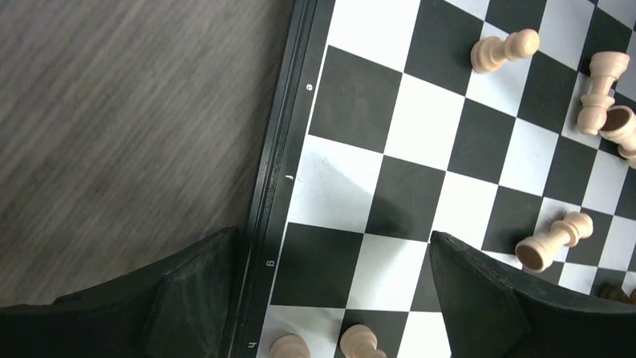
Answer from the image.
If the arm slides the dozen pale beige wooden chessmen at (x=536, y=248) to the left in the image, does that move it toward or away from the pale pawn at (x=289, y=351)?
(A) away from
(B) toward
B
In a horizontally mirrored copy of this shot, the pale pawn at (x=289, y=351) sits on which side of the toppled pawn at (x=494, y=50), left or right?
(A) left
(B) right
B
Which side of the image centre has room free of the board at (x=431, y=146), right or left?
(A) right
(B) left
B
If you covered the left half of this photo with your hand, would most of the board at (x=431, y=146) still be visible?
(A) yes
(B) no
A
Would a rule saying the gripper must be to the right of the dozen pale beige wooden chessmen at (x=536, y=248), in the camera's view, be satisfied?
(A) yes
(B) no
B
